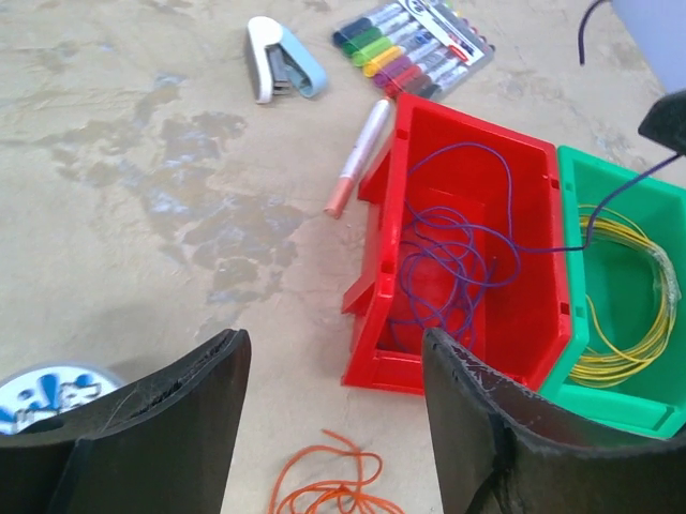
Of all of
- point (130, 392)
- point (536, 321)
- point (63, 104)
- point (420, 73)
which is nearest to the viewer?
point (130, 392)

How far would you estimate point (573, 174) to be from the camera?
32.4cm

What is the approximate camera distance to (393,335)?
0.313 metres

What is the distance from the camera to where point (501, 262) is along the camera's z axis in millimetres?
333

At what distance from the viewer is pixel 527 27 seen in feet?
1.621

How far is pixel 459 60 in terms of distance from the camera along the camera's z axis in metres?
0.421

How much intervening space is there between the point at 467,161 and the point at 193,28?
23.7 centimetres

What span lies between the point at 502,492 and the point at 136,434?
0.057 metres

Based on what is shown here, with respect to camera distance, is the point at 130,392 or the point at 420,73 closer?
the point at 130,392

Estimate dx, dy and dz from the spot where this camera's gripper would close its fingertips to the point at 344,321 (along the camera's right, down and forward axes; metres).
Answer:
(0.004, 0.017, 0.160)

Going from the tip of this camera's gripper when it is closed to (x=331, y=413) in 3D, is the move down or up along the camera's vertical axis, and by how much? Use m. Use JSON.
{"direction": "down", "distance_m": 0.071}

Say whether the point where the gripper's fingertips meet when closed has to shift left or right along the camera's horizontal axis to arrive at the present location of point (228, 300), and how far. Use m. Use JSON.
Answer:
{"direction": "left", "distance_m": 0.069}

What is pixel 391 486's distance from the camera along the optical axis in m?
0.278

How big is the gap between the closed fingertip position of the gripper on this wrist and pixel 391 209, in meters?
0.126

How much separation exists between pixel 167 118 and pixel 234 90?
56 mm

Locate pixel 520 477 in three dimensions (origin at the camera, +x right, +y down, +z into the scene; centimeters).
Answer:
(2.4, 3.0, 6.1)

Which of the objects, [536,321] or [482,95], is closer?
[536,321]

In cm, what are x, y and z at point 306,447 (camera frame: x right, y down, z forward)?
(-2.2, 11.3, 27.2)

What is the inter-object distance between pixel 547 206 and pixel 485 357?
0.372 feet

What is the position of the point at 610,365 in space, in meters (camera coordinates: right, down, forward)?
(0.182, 0.074, 0.304)

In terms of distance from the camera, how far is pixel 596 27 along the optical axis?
1.756 feet

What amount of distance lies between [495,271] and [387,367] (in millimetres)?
127

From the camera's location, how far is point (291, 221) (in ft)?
1.067

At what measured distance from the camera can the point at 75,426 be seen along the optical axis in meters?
0.071

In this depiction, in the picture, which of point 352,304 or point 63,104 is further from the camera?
point 63,104

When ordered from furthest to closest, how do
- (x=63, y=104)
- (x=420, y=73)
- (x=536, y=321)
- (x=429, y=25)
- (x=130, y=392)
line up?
1. (x=429, y=25)
2. (x=420, y=73)
3. (x=63, y=104)
4. (x=536, y=321)
5. (x=130, y=392)

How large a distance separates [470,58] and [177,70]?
25.6 cm
